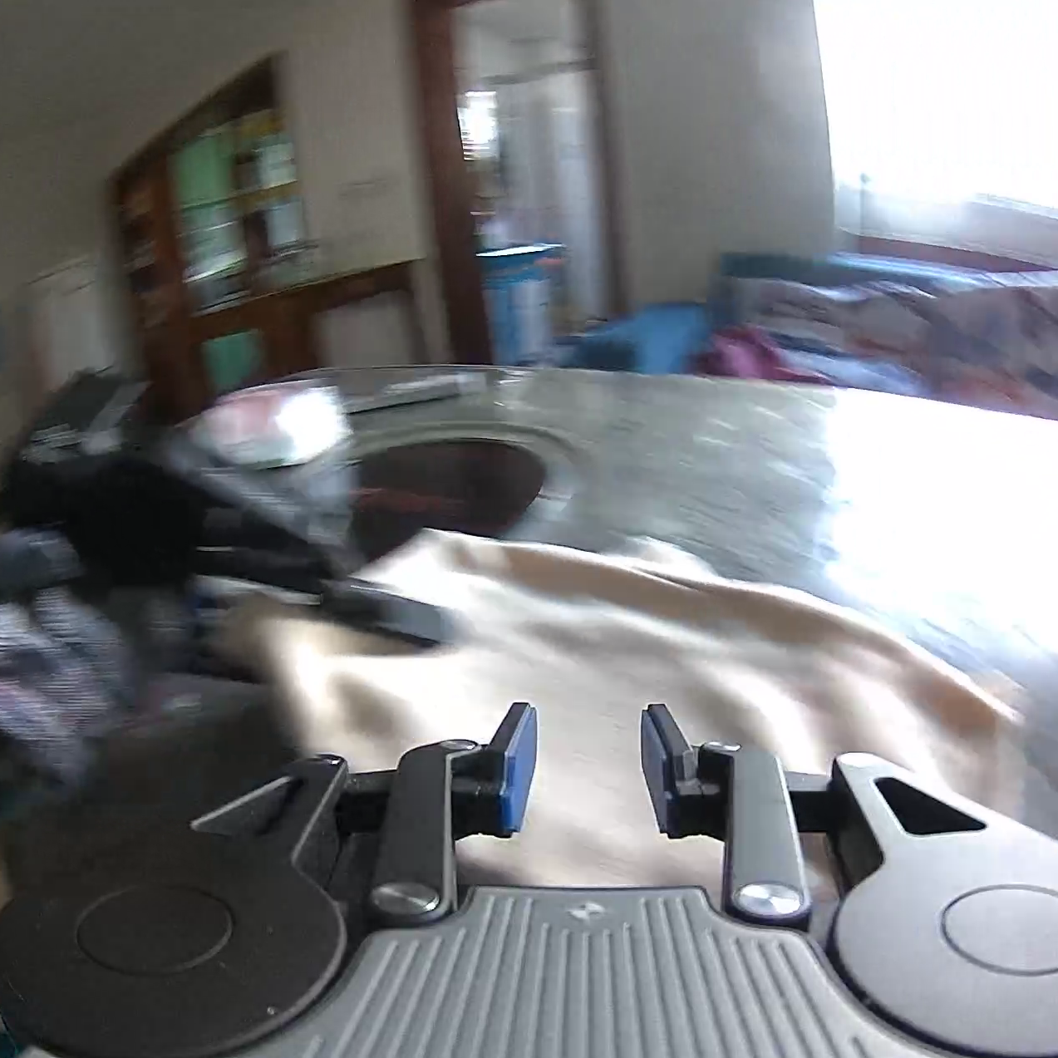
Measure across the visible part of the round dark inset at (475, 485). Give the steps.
True size ≈ 14.9 cm
Edge pixels: (355, 507), (546, 473)
Size in the image = √((546 − 355)² + (507 − 473)²) = 194 px
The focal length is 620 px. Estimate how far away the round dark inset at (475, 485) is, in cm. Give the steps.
Distance = focal length × true size ÷ size in the image = 620 × 14.9 ÷ 194 = 47.6 cm
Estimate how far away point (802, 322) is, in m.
1.647
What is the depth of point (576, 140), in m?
3.513
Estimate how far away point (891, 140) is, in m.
1.922
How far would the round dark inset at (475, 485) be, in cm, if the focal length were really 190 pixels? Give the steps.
Distance = focal length × true size ÷ size in the image = 190 × 14.9 ÷ 194 = 14.6 cm
